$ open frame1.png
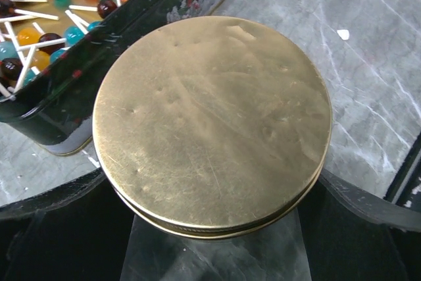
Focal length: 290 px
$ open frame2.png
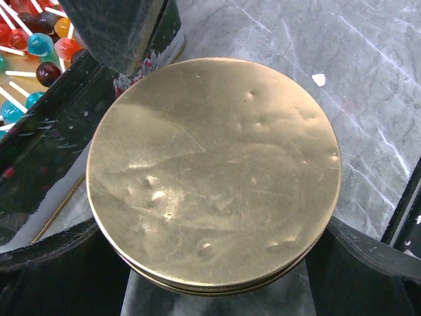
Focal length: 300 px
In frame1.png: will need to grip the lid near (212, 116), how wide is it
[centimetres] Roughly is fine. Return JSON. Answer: {"estimate_cm": 8}
